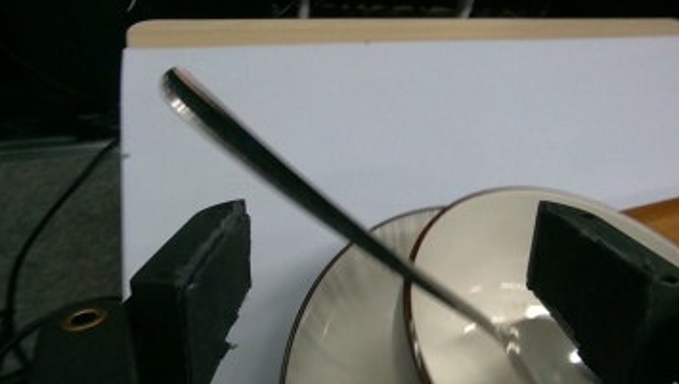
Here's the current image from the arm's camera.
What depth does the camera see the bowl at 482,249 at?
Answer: Approx. 15.3 cm.
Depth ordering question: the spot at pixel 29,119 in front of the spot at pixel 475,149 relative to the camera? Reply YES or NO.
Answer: NO.
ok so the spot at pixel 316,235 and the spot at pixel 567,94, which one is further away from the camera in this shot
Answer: The spot at pixel 567,94.
